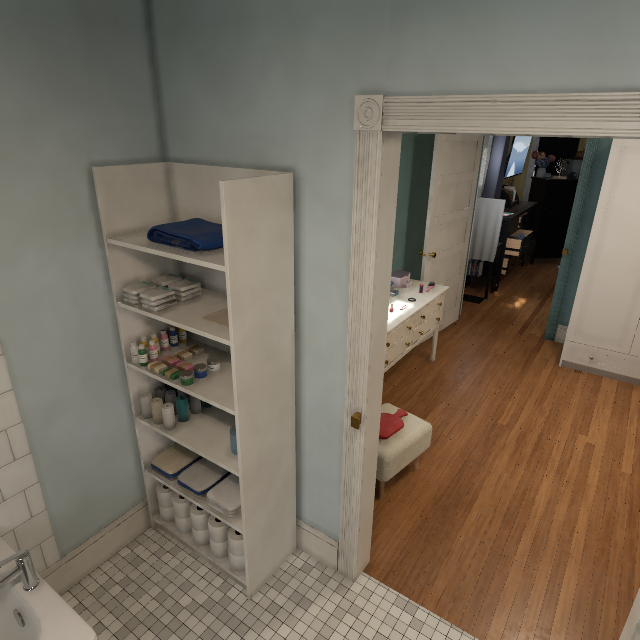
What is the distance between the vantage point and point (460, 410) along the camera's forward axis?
368.5cm

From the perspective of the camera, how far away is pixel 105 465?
226.7 centimetres

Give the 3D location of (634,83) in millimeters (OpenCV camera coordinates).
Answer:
(752, -565, 1120)

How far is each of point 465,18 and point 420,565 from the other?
7.721 feet

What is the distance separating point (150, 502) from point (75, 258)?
1.355 metres

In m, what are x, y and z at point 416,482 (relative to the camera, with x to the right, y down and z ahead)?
(0.605, 1.019, 2.939)

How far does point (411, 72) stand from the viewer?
1.404 m

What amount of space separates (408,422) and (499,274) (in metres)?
3.965

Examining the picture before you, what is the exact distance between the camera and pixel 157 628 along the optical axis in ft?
6.798

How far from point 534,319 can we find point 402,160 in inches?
102.50

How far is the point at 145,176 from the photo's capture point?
2020 mm

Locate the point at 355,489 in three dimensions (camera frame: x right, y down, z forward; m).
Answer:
(0.158, 0.755, 2.086)

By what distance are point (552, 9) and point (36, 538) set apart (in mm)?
2655

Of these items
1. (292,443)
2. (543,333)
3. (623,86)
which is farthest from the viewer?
(543,333)

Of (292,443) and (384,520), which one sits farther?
(384,520)

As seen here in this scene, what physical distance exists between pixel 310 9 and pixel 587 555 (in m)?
2.820

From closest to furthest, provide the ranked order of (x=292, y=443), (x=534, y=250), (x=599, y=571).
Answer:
(x=292, y=443) < (x=599, y=571) < (x=534, y=250)

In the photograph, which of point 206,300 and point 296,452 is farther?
point 296,452

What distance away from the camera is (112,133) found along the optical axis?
6.284 ft

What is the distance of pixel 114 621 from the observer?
209.8 centimetres

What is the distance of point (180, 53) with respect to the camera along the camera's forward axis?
1891mm

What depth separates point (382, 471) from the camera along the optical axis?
2656mm

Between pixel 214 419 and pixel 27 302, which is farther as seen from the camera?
pixel 214 419
